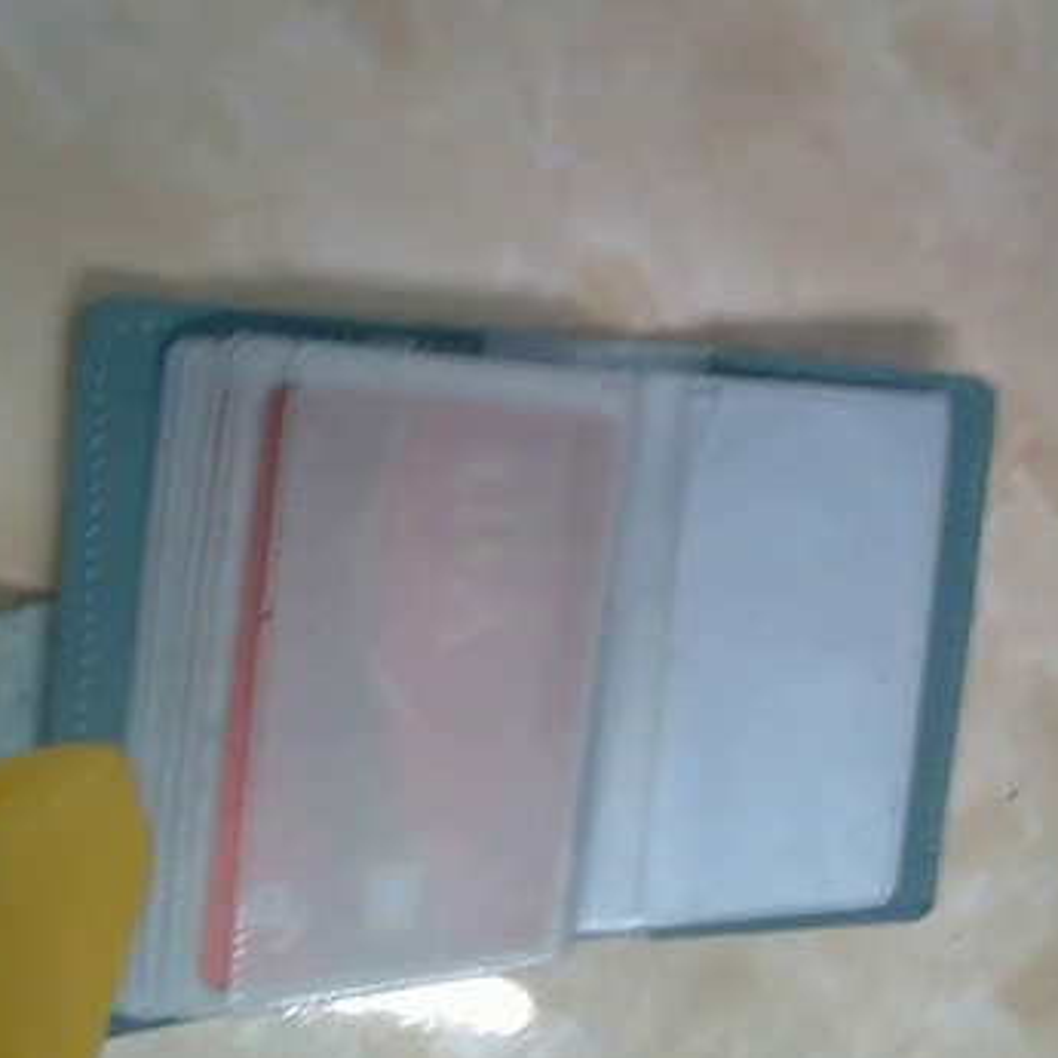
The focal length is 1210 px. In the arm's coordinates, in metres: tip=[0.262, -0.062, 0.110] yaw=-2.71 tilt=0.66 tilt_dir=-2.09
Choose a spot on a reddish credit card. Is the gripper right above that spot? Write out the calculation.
Reddish credit card: at (437, 673)
Spot straight below the gripper: (297, 570)
Error right in the picture: about 0.021 m
Error up in the picture: about -0.017 m
Picture right, in the arm's axes = (cos(yaw), sin(yaw)) = (cos(-2.71), sin(-2.71)) = (-0.908, -0.418)
Picture up, in the arm's axes = (-sin(yaw), cos(yaw)) = (0.418, -0.908)
Move = error right * picture right + error up * picture up = 0.021 * (-0.908, -0.418) + (-0.017) * (0.418, -0.908) = (-0.026, 0.007) m
Target = tip + move = (0.262, -0.062) + (-0.026, 0.007) = (0.236, -0.055) m
Length of the move = sqrt((-0.026)^2 + 0.007^2) = 0.027 m
Lined up (within 0.02 m)? 0.027 >= 0.02, so no
